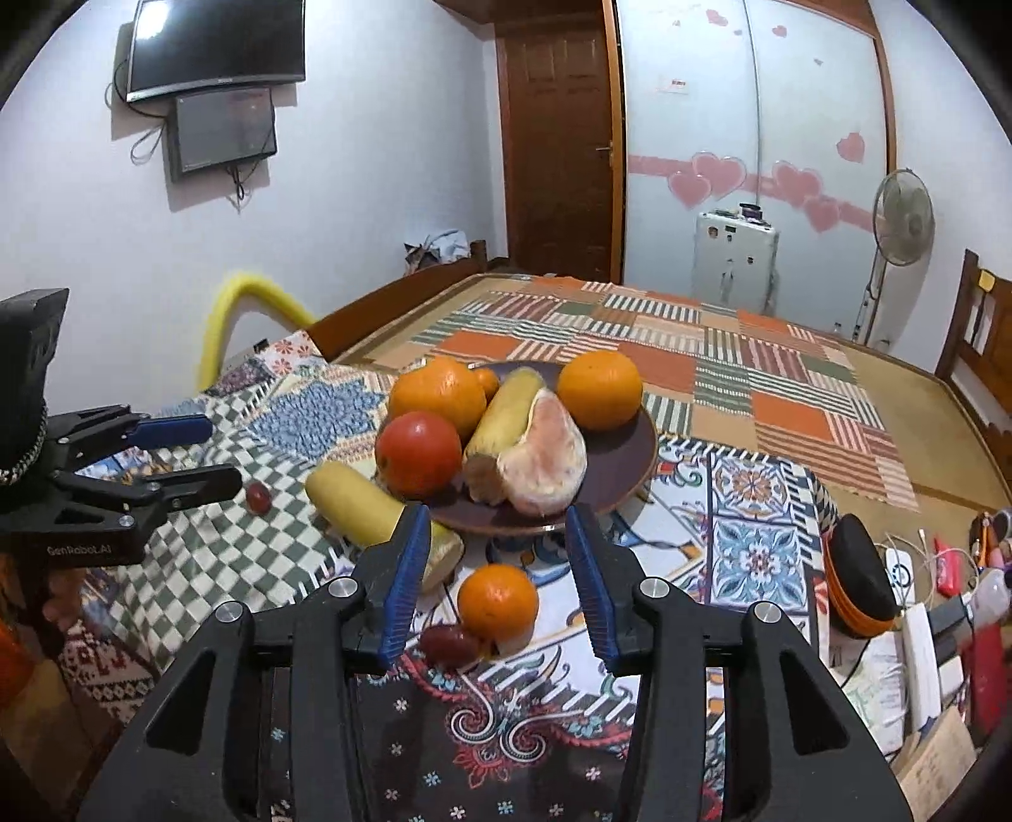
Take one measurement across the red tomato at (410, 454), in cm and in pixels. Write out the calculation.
True span ≈ 4.9 cm
Edge pixels: (375, 452), (462, 459)
Span in the image = √((462 - 375)² + (459 - 452)²) = 87 px
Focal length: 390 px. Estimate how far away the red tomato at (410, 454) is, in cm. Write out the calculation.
Distance from the camera = focal length × true span / span in the image = 390 × 4.9 / 87 = 22.0 cm
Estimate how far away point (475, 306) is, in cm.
110.0
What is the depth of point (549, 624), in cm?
17.3
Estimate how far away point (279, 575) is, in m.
0.196
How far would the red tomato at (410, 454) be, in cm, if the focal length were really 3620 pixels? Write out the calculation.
Distance from the camera = focal length × true span / span in the image = 3620 × 4.9 / 87 = 203.9 cm
